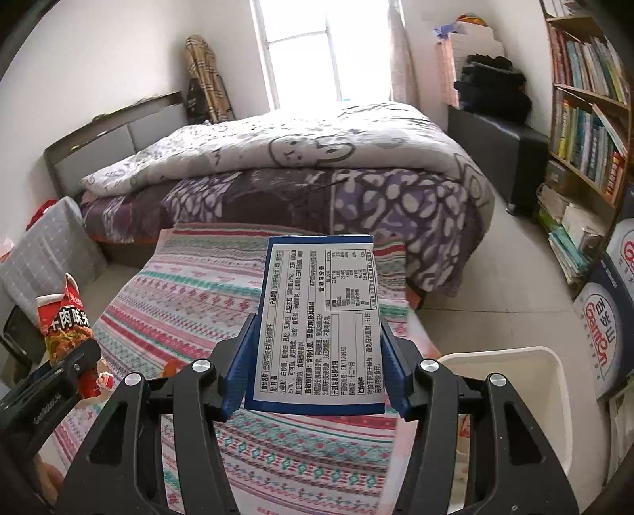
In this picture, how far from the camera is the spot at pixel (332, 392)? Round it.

0.09 m

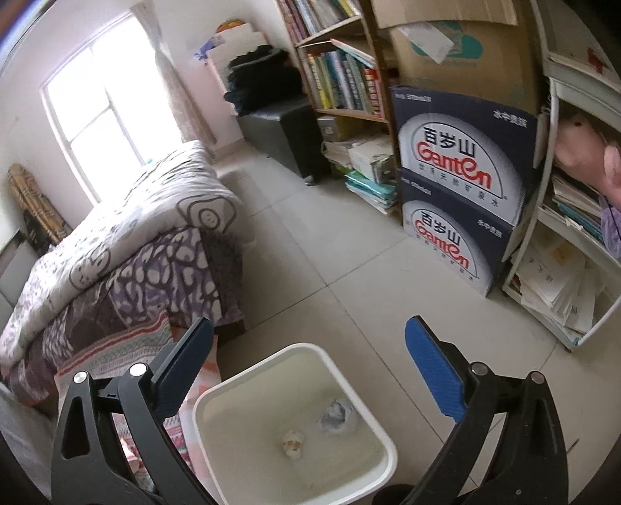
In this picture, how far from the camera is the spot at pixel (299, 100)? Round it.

1.10 m

